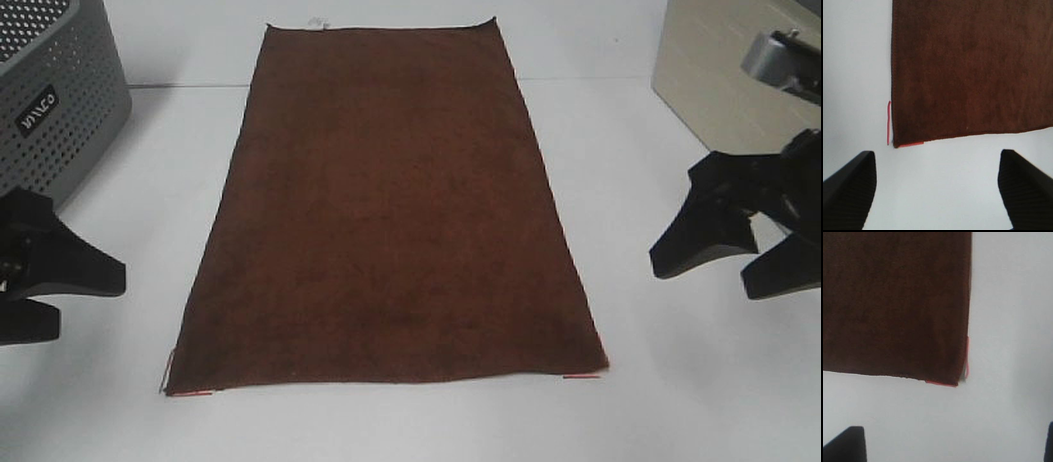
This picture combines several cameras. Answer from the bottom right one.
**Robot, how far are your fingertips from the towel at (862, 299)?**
19.2 cm

